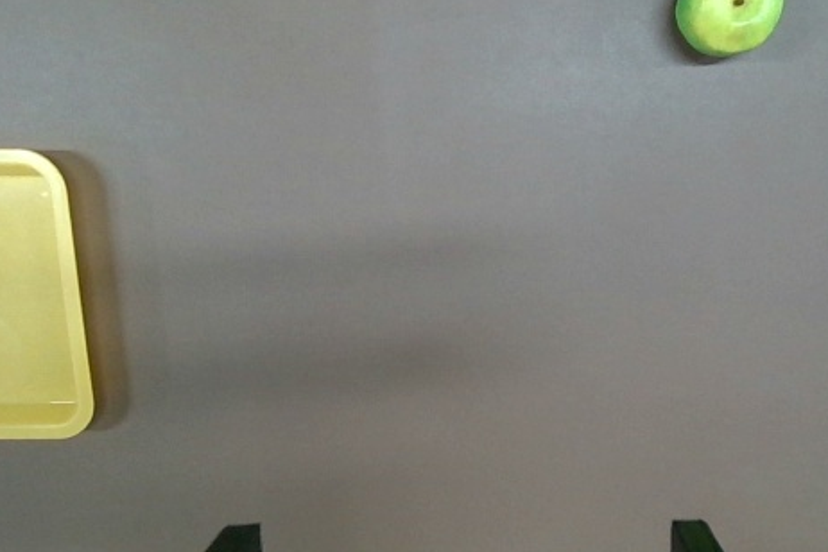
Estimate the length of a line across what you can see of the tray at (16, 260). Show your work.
True span ≈ 26.7 cm
Opposite edges: (16, 149), (16, 438)
Span in the image = 438 - 149 = 289 px
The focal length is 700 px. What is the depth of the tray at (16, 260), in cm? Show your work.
Distance from the camera = focal length * true span / span in the image = 700 * 26.7 / 289 = 64.7 cm
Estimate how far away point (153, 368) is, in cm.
65.3
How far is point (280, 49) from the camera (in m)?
0.595
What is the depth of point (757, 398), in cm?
66.3
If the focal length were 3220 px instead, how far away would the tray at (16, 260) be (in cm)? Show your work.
Distance from the camera = focal length * true span / span in the image = 3220 * 26.7 / 289 = 297.5 cm
